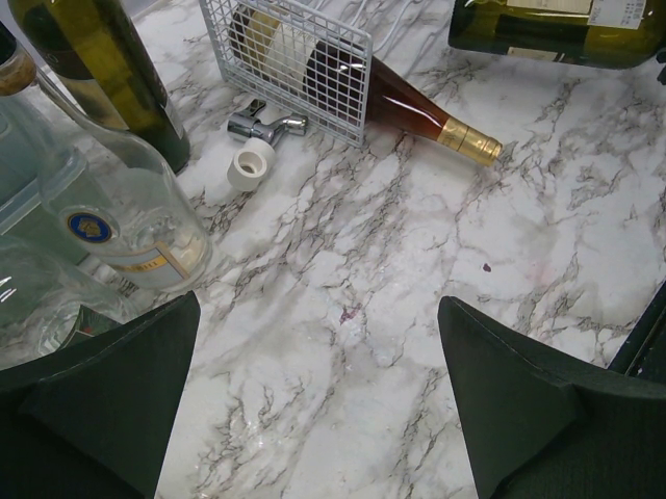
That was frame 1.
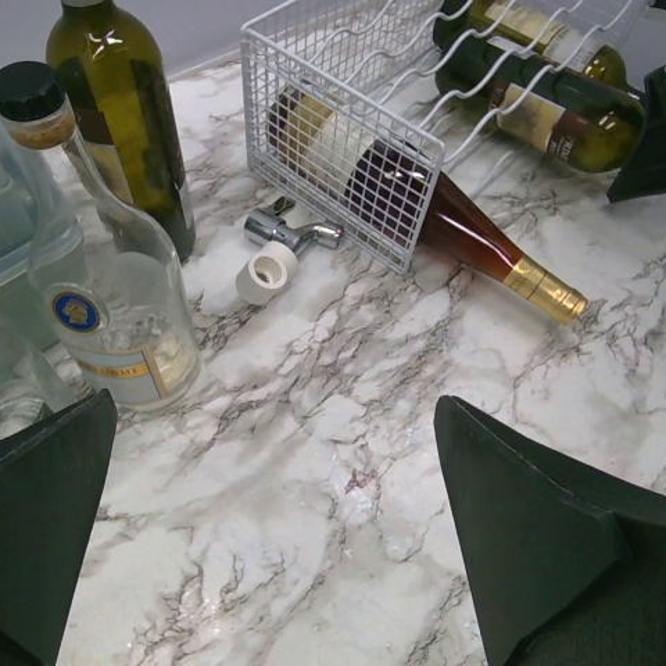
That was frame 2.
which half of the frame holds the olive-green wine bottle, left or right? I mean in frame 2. Left
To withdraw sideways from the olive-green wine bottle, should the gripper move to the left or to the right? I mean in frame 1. Left
